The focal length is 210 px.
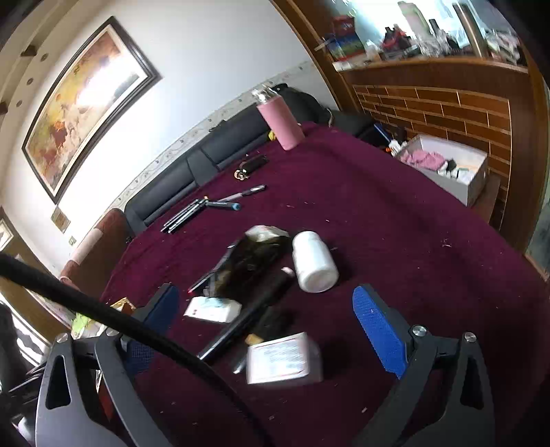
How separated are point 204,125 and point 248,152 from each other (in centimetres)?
48.7

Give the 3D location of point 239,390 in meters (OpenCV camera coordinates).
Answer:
(-0.023, 0.151, 0.151)

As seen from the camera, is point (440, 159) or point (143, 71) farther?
point (143, 71)

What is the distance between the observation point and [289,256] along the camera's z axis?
251mm

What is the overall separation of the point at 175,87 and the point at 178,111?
21.9 cm

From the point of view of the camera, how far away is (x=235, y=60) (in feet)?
4.161

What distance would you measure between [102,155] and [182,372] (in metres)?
2.069

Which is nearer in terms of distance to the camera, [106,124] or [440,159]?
[440,159]

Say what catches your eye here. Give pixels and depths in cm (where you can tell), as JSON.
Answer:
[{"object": "black cable", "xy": [103, 309]}, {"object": "white pill bottle", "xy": [313, 261], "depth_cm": 18.2}, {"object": "small flat box", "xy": [284, 358], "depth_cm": 12.8}]

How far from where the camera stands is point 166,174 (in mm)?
1505

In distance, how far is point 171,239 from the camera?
1.745ft

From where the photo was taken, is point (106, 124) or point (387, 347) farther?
point (106, 124)

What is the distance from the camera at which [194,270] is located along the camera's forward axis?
0.351 meters

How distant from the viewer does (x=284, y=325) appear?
183 mm

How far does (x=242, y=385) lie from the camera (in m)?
0.154

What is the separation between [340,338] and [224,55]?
1.831 metres

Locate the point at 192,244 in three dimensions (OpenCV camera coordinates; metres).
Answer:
(-0.152, 0.039, 0.430)

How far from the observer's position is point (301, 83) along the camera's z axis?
4.688 ft
